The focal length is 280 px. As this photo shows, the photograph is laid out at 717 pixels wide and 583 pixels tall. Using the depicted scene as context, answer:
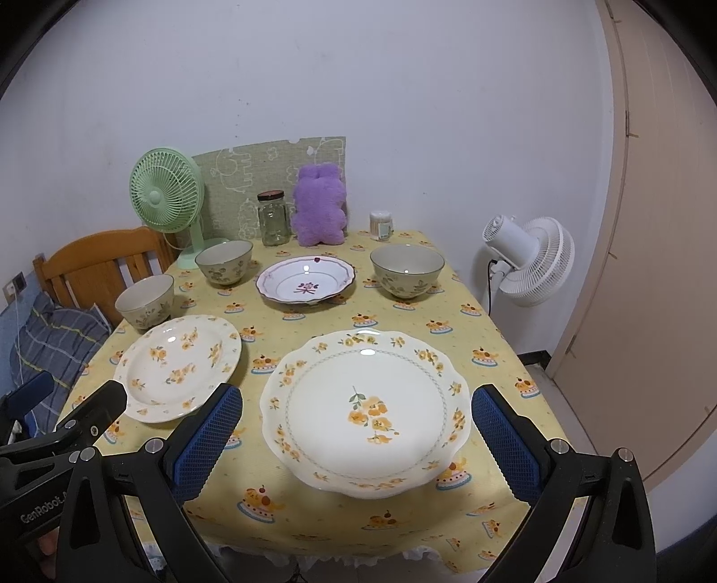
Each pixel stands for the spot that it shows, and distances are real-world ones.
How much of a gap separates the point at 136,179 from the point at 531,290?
3.371ft

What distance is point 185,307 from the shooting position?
0.465 metres

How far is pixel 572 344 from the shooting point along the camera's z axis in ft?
3.308

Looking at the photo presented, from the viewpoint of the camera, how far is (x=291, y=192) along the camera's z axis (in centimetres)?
71.6

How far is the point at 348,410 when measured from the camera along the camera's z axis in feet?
0.929

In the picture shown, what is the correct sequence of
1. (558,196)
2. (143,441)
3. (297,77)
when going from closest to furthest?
(143,441) → (297,77) → (558,196)

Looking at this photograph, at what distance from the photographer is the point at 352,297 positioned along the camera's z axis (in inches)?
19.06

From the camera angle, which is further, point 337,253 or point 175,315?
point 337,253

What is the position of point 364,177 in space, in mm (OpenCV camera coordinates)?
(24, -362, 711)

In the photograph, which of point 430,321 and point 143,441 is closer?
point 143,441

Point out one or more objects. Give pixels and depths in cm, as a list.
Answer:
- white floor fan (531,260): 65.1 cm
- round floral plate (178,367): 33.0 cm
- scalloped floral plate (365,407): 28.8 cm
- red-rimmed dish (306,280): 52.4 cm

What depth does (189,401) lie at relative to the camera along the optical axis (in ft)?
0.823

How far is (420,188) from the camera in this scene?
2.418 feet

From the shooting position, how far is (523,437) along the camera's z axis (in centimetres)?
6.9

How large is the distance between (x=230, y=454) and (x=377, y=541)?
16.8 centimetres

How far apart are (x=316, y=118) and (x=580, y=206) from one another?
1.018 metres

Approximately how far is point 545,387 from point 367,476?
1.343m

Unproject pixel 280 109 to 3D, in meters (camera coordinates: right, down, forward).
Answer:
(-0.202, -0.529, 0.579)
